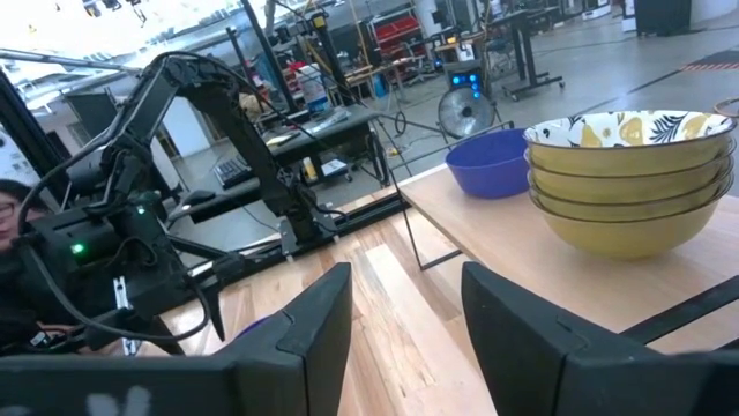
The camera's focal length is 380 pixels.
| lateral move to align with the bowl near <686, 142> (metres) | 0.159 to the right |
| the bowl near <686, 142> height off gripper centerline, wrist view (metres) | 0.020 up |
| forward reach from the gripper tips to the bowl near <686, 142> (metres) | 0.104 |
